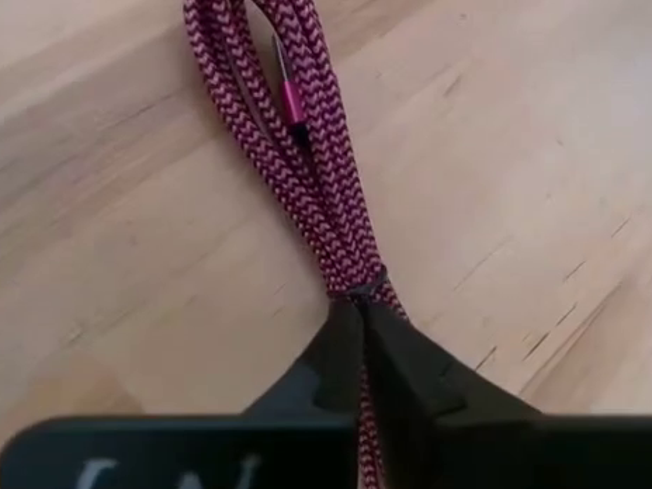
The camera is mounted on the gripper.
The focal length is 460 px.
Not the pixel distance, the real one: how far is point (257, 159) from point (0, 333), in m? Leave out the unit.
0.055
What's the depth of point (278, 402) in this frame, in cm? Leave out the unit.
6.1
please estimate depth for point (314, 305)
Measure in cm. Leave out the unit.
9.8
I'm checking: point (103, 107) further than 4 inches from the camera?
No.
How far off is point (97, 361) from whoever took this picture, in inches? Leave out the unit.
3.0
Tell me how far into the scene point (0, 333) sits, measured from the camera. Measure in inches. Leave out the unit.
2.9
